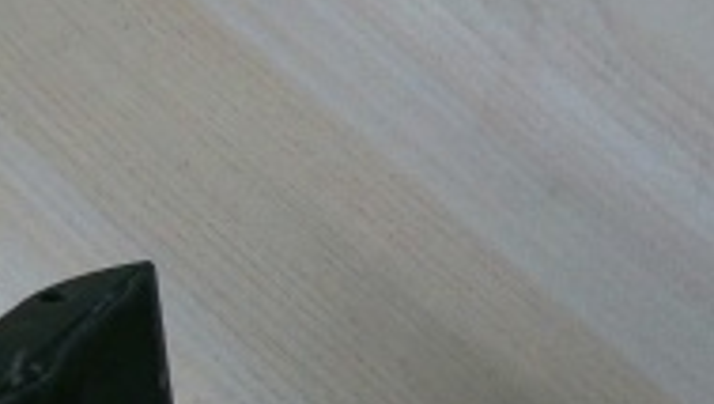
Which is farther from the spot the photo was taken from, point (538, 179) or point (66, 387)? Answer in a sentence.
Of the pair point (538, 179) and point (66, 387), the one farther out is point (538, 179).

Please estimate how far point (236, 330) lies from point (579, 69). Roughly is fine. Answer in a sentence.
The estimated distance from point (579, 69) to point (236, 330) is 0.08m.

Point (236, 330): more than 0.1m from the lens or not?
yes

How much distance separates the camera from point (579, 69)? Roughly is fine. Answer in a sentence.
As far as I can tell, point (579, 69) is 0.16m from the camera.

